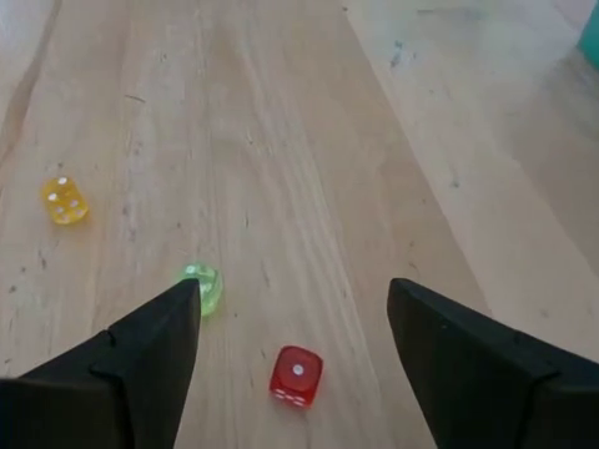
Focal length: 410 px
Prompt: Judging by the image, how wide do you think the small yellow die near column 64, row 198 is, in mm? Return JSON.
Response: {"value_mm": 14}

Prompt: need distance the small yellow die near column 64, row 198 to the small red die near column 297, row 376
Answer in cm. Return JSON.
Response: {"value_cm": 10.8}

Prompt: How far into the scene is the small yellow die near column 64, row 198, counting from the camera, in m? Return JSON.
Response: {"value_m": 0.156}

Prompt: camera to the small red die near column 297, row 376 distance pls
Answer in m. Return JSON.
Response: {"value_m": 0.119}

